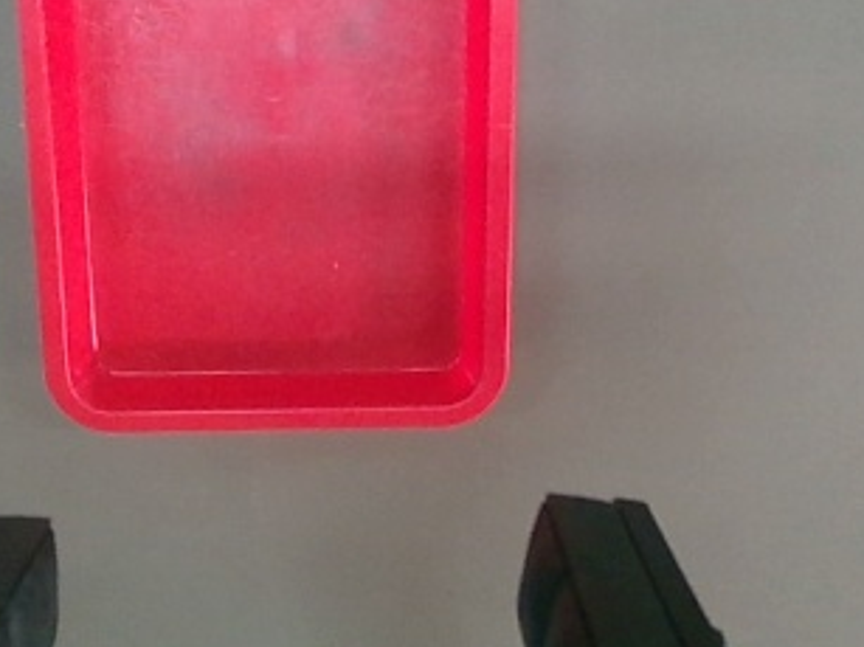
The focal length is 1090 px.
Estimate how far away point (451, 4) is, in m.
0.606
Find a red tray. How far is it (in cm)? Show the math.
Pixel: (268, 21)
Edge pixels: (29, 130), (510, 130)
Apparent size = 510 - 29 = 481 px
True size ≈ 26.2 cm
Depth = focal length · true size / apparent size = 1090 · 26.2 / 481 = 59.4 cm
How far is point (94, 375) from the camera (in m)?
0.635
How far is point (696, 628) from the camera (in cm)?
17.7
